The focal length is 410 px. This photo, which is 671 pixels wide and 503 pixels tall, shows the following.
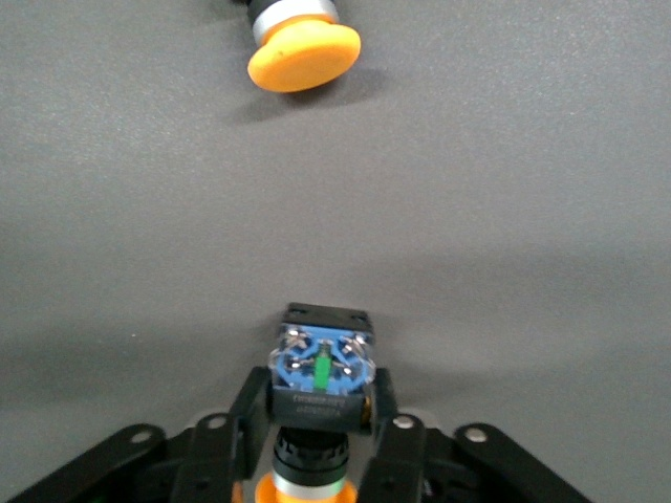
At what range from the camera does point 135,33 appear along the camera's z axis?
0.494ft

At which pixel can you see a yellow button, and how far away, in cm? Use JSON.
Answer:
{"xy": [320, 402], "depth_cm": 13.7}

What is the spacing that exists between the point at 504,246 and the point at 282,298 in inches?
3.66

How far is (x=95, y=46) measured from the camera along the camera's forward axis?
15.1 cm

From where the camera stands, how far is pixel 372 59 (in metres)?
0.154

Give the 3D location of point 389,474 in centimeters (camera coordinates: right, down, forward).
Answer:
(1.1, 4.8, 8.8)

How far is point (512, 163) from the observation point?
0.161m

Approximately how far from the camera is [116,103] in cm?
15.4

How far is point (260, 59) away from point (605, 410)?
19.9 cm

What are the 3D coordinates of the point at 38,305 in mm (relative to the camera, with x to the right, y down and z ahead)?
(-122, 21, 164)

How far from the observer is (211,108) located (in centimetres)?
15.5

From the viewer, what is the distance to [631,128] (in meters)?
0.160

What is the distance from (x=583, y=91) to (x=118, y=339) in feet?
0.694

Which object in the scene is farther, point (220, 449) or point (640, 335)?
point (640, 335)

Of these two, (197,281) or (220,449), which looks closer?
(220,449)

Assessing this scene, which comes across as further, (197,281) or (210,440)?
(197,281)

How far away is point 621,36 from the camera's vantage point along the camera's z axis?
155 millimetres

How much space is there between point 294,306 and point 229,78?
0.092 m
